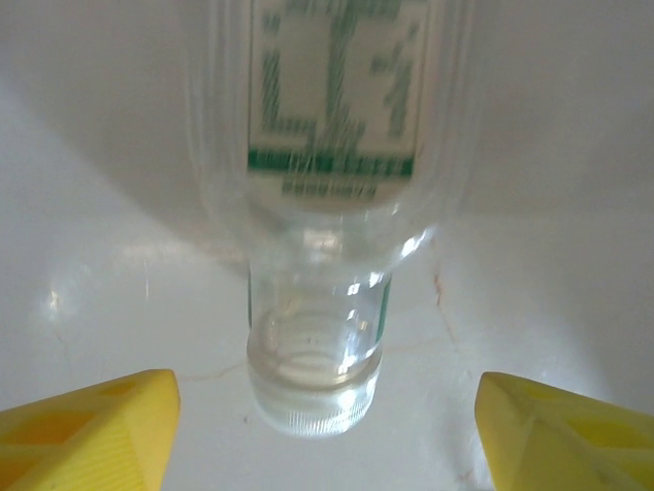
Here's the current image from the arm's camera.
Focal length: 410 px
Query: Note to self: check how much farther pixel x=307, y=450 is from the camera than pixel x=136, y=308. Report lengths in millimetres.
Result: About 32mm.
